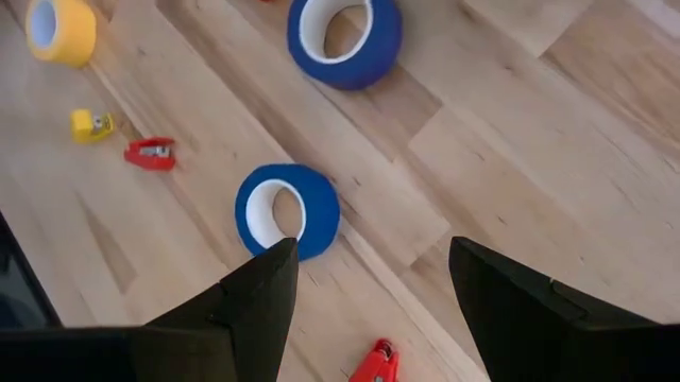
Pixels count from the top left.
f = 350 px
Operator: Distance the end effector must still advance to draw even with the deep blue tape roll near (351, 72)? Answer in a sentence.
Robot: Ignoring sideways offset, the deep blue tape roll near (351, 72) is ahead of the fingertips along the gripper's axis by 9.5 cm.
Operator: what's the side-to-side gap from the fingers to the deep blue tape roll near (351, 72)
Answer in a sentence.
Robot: The lateral offset of the deep blue tape roll near (351, 72) from the gripper fingertips is 0.8 cm to the left.
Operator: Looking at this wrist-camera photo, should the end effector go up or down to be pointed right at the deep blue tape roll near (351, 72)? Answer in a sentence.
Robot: Judging by the wrist camera, the tool tip reaches alignment with the deep blue tape roll near (351, 72) by moving up.
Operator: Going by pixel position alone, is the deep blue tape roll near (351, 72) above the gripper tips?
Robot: Yes.
